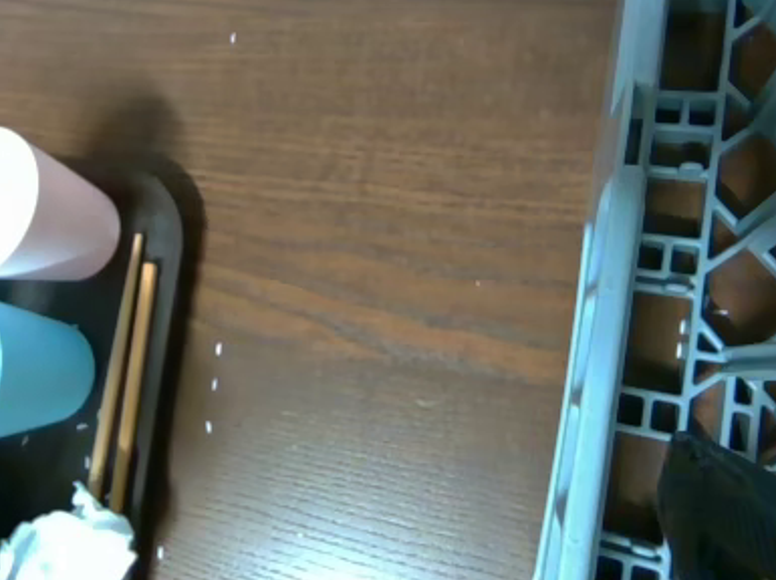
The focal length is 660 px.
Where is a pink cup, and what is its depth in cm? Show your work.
Position in the image: (19, 218)
Endpoints: (18, 276), (22, 139)
Apparent span = √((22 - 18)² + (276 - 139)²) = 137 px
True span ≈ 6.8 cm
Depth = focal length · true span / apparent span = 660 · 6.8 / 137 = 32.8 cm
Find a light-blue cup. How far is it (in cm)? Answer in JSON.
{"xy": [15, 349], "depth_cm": 30.9}
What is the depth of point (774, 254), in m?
0.28
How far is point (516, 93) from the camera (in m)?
0.33
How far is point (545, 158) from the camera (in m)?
0.32
